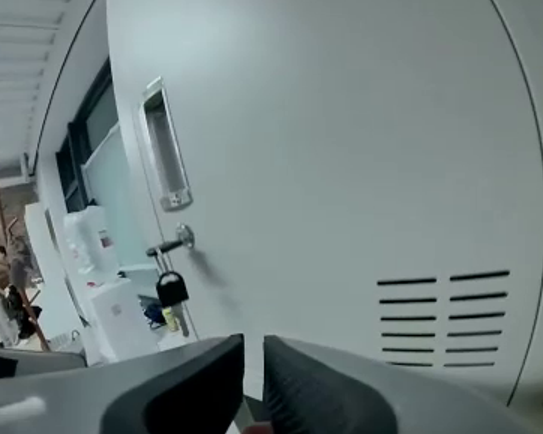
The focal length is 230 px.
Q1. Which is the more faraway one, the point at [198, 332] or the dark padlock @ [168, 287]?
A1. point at [198, 332]

